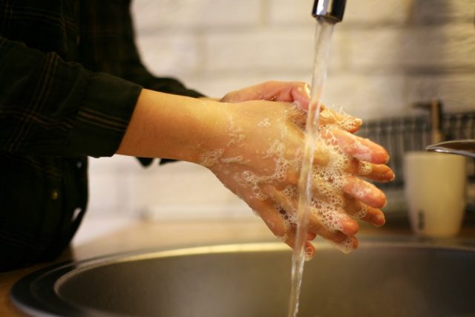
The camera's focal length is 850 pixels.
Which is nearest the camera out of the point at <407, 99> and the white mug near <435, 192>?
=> white mug near <435, 192>
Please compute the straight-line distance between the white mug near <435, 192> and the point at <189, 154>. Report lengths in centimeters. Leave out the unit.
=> 40.3
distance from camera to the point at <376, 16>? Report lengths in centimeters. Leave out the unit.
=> 131.5
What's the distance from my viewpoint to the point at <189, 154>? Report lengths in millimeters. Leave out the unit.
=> 773
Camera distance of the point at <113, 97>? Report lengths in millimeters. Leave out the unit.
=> 733
